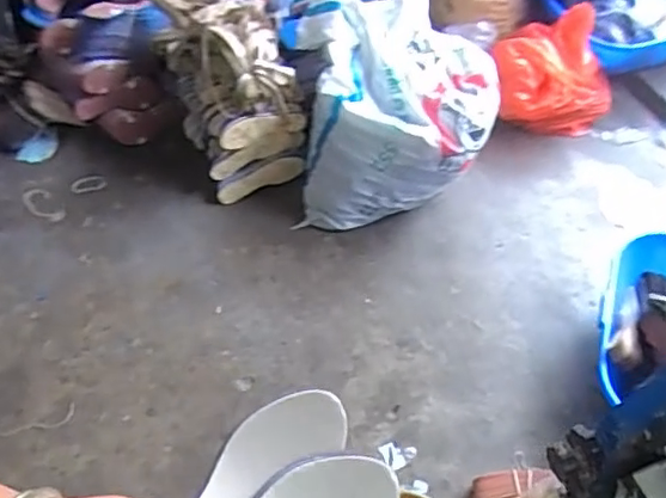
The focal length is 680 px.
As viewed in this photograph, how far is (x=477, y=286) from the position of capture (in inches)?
65.17

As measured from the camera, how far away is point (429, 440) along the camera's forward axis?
1.429 metres

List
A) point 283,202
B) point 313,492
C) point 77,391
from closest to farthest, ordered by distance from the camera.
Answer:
1. point 313,492
2. point 77,391
3. point 283,202

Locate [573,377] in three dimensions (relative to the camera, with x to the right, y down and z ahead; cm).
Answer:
(52.2, 28.0, 146.1)

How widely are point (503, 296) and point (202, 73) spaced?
1.002 meters

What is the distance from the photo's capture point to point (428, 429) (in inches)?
56.29

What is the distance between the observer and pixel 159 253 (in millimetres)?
1755

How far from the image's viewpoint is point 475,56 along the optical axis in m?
1.697

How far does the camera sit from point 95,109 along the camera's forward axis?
1.974 meters

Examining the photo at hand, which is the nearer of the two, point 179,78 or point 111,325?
point 111,325

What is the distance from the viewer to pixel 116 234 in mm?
1789

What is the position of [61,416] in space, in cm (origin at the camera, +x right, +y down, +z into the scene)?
(-58.5, 36.1, 149.8)

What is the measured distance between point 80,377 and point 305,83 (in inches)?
38.98

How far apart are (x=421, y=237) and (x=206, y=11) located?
2.745 feet

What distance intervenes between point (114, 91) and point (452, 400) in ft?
4.044

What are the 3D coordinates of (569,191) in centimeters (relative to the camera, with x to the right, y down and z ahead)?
(65.3, -15.8, 184.1)

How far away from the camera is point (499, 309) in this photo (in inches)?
63.12

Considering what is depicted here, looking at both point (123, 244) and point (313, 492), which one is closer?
point (313, 492)

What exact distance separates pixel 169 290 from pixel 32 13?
93.7cm

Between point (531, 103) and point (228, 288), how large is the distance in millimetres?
990

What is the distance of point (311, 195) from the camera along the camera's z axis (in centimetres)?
178.7

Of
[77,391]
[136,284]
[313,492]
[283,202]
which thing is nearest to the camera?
[313,492]

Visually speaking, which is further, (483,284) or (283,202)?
(283,202)
